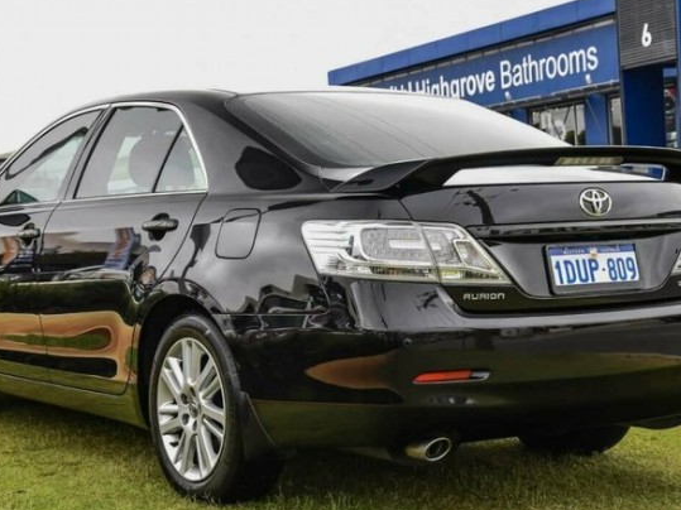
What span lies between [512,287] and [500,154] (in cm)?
43

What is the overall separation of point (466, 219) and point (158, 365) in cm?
131

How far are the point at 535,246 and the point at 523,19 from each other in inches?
1928

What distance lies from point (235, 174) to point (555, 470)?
5.49 ft

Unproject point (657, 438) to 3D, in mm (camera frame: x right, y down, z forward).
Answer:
(1349, 782, 5229)

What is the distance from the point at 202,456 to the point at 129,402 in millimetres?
545

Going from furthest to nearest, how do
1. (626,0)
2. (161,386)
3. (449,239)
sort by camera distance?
(626,0), (161,386), (449,239)

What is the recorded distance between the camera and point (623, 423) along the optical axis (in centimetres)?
401

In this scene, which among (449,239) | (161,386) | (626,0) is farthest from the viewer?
(626,0)

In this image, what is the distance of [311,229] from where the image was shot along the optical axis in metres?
3.78

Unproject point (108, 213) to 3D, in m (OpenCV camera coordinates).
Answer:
(-0.91, -0.16, 4.75)

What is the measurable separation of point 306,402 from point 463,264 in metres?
0.64

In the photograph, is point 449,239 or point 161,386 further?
point 161,386

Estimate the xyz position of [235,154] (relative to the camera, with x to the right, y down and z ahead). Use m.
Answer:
(-0.37, -0.35, 4.30)

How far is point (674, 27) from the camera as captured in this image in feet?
136

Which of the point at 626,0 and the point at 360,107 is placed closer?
the point at 360,107

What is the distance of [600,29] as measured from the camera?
156ft

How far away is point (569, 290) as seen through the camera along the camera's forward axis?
12.4 feet

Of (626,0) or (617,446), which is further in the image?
(626,0)

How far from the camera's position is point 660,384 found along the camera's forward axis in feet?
12.8

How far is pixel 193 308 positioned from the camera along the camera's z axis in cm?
422

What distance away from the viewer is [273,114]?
444 centimetres

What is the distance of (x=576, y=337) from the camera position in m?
3.72
